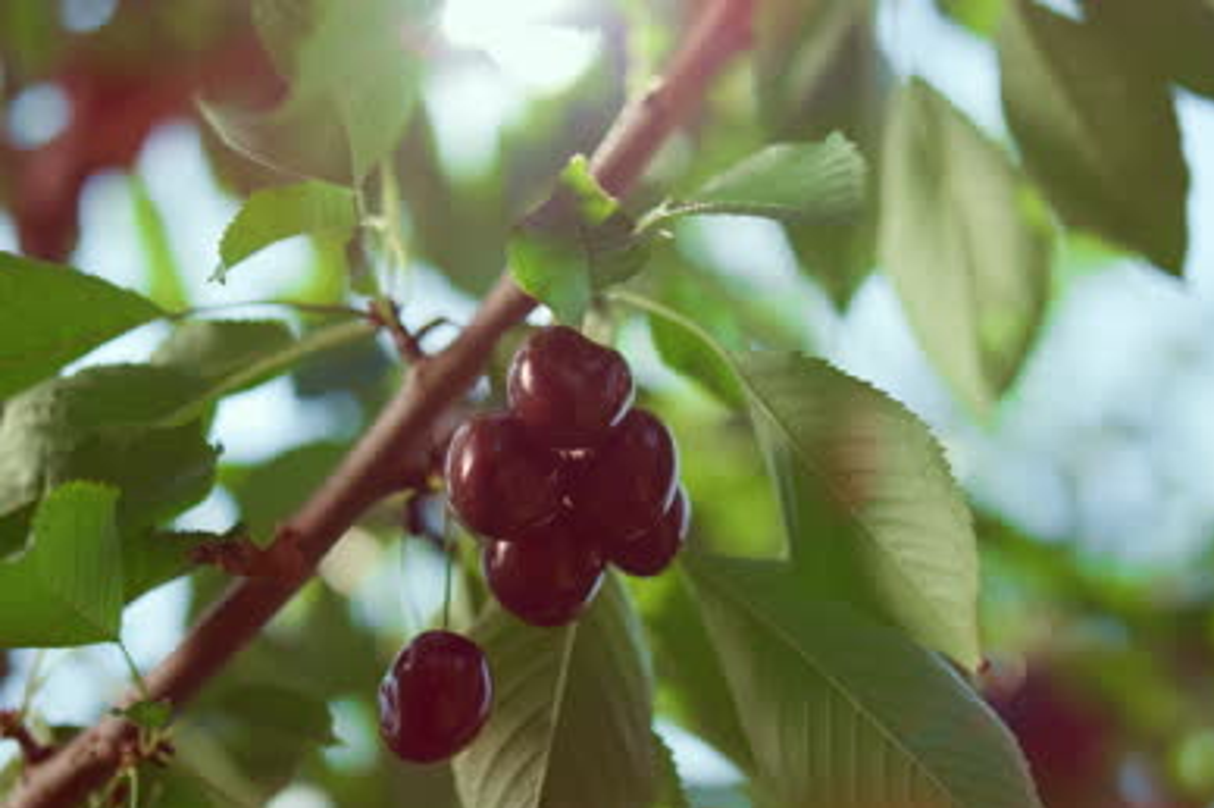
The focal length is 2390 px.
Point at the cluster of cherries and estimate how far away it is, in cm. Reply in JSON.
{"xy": [542, 521], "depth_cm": 43.0}
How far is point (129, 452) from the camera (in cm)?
43.9
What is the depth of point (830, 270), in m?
0.543
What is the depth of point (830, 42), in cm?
56.0
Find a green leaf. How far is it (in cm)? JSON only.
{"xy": [855, 486], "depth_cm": 40.8}
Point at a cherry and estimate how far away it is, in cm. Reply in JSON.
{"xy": [627, 480], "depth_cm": 42.0}
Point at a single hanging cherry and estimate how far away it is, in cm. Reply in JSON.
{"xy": [436, 696], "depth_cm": 42.5}
